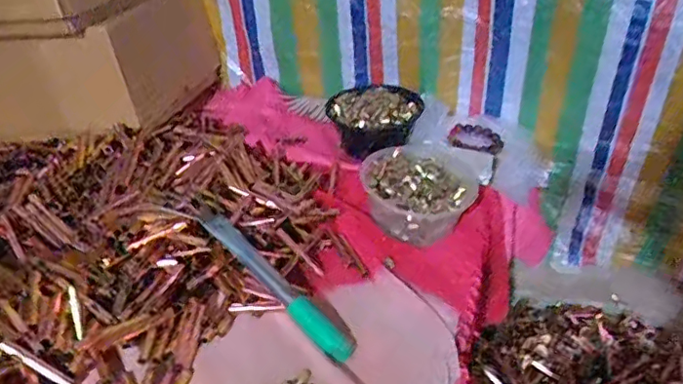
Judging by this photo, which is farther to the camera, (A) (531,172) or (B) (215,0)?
(B) (215,0)

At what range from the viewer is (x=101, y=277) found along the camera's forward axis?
684 millimetres

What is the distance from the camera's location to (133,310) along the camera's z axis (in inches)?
25.99

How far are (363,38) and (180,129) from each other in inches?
14.15

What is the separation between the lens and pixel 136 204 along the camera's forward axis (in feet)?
2.58

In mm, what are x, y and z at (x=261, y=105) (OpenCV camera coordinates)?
(-164, -176, 1164)

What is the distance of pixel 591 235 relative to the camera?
1.10m

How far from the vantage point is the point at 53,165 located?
873 millimetres

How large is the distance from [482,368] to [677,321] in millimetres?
441

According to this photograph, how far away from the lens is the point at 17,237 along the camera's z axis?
0.75m

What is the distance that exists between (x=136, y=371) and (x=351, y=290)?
0.27 meters

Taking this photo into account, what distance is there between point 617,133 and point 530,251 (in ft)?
1.07

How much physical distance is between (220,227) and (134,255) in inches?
4.24

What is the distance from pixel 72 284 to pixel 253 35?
608mm

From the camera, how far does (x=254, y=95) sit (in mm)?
1164

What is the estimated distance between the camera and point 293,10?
1.03 meters

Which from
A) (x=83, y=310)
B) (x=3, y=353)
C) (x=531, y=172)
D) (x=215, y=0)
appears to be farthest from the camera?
(x=215, y=0)

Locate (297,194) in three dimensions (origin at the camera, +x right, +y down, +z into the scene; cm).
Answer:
(-6.7, 0.4, 86.5)

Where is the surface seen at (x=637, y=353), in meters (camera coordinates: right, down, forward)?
(0.571, 0.311, 1.101)

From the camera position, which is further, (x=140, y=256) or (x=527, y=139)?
(x=527, y=139)

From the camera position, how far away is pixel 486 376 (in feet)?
3.29

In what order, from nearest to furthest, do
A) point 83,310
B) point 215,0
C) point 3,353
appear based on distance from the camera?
point 3,353 < point 83,310 < point 215,0

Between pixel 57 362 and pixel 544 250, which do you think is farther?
pixel 544 250
